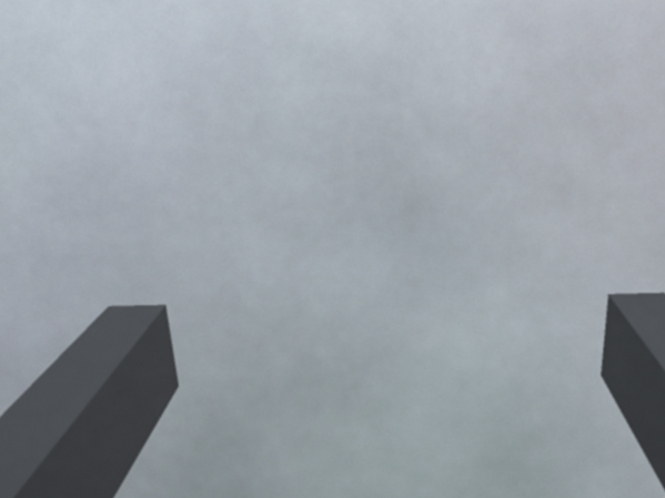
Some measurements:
Relative to the hand, does the spot at <355, 80> fall on the left or right?
Left.
How far does the hand need to go straight ahead to be even with the spot at <355, 80>?
Approximately 9.6 cm.
I need to point straight at the spot at <43, 159>. How much left/right, how much up/down?
12.6 cm left and 2.1 cm up.
wrist view, how much up or down to line the jaws with the spot at <355, 80>?
4.9 cm up.
how far till the fingertips are even with the spot at <43, 159>
Approximately 9.7 cm.
